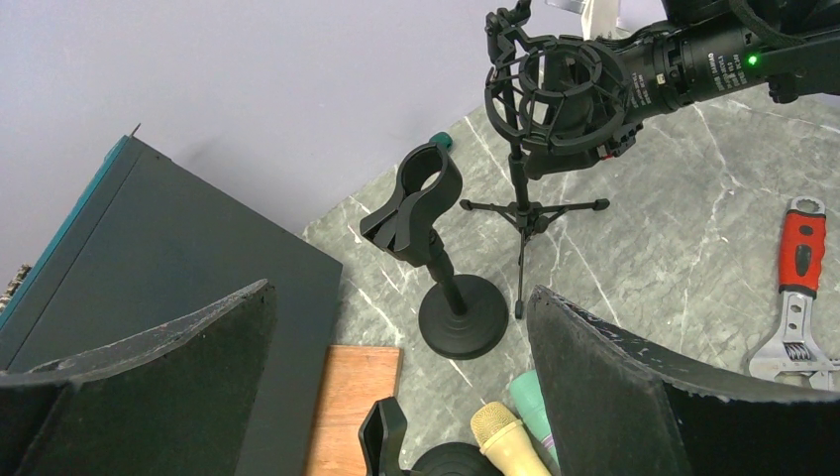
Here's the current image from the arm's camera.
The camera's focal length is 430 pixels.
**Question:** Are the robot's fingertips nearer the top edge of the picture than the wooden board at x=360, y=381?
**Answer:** Yes.

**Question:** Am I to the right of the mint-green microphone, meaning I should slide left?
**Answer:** No.

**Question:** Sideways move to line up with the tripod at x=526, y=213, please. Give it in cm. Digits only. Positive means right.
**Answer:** 14

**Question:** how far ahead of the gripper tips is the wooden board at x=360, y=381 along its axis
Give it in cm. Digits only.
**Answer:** 11

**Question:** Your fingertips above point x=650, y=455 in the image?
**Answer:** Yes.

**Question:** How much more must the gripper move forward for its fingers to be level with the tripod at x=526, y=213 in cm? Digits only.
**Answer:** 28

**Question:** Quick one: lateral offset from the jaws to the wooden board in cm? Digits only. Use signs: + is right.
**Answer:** -6

